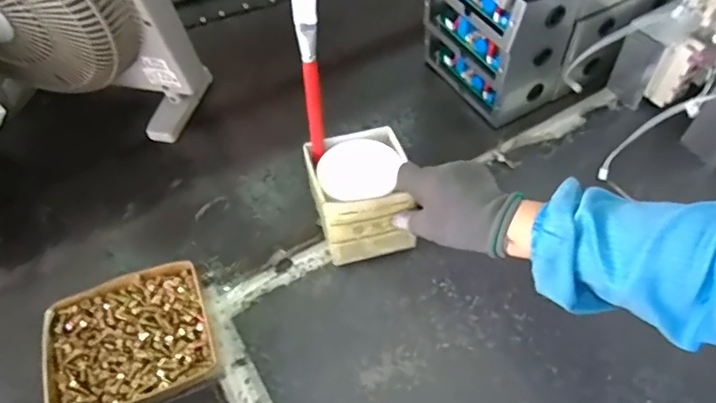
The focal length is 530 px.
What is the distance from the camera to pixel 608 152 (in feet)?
2.410

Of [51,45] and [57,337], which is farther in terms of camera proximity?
[51,45]

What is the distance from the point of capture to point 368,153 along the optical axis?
624 mm

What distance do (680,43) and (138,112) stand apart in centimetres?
79.7

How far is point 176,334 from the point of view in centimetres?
59.8

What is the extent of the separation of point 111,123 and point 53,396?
42.4 cm

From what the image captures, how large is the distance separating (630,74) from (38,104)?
3.104 feet

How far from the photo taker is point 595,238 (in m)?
0.452

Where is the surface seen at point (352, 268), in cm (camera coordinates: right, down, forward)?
(-0.6, 8.1, 65.0)

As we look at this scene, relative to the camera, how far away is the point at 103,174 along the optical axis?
0.768 meters

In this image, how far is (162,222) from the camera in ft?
2.343

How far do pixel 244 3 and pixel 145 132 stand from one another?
363 mm

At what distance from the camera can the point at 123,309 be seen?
0.606m

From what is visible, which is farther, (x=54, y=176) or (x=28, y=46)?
(x=54, y=176)

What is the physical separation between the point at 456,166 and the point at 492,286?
0.167 metres

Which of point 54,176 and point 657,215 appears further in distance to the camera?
point 54,176

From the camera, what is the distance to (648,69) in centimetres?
82.6

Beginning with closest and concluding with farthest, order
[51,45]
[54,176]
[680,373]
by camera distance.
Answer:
[680,373] < [51,45] < [54,176]

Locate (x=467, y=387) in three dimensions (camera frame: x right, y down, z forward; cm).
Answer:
(11.6, 19.8, 56.7)

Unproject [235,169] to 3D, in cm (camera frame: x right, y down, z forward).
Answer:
(-17.6, -4.6, 76.1)

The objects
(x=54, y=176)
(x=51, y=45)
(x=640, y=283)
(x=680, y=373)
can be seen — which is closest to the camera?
(x=640, y=283)

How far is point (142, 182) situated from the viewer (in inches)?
29.59

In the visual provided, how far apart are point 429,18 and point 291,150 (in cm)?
29.2
